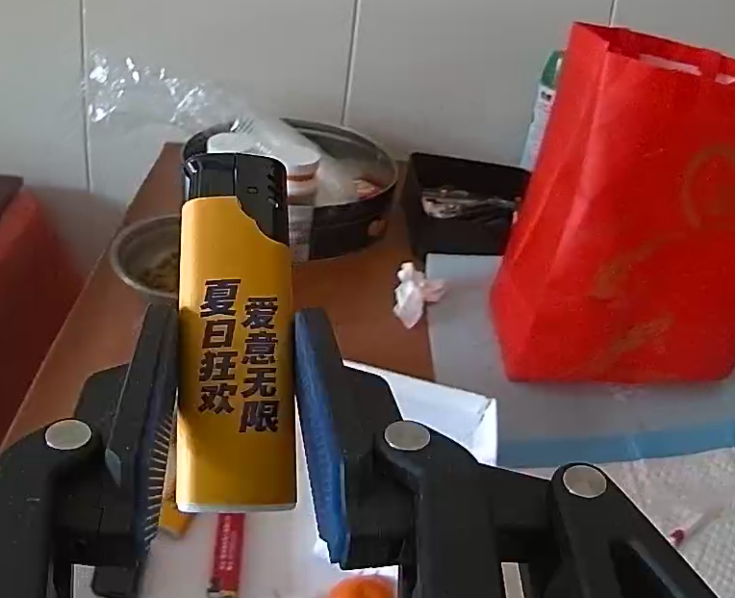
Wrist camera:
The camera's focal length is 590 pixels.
1. In this image, which is closer: the round tin @ (336,191) or the red tote bag @ (653,220)?
red tote bag
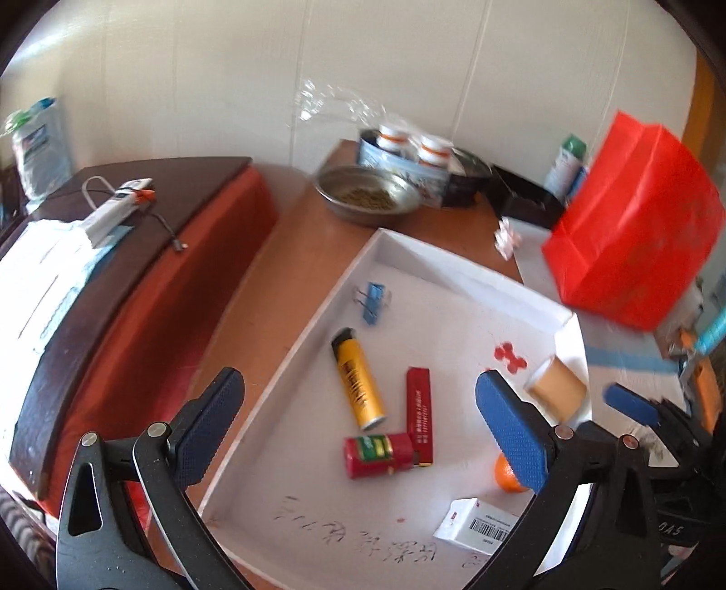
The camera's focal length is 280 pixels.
2. In this image, which is closer: the red lighter @ (419,415) or the blue binder clip @ (373,302)?
red lighter
